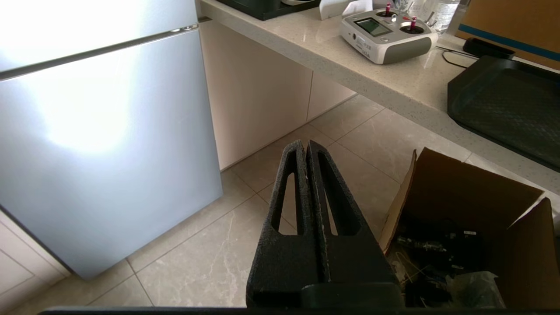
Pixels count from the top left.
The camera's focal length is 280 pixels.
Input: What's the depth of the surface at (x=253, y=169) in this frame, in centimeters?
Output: Approximately 154.2 centimeters.
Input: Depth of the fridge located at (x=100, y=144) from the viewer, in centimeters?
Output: The fridge located at (x=100, y=144) sits about 81.3 centimeters away.
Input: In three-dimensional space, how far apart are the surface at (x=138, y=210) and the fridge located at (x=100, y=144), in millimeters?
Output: I get 330 millimeters.
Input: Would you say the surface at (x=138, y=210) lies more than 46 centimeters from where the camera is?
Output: Yes
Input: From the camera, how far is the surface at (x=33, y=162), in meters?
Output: Depth: 0.713 meters.
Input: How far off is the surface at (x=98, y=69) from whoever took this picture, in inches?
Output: The surface at (x=98, y=69) sits about 27.8 inches away.
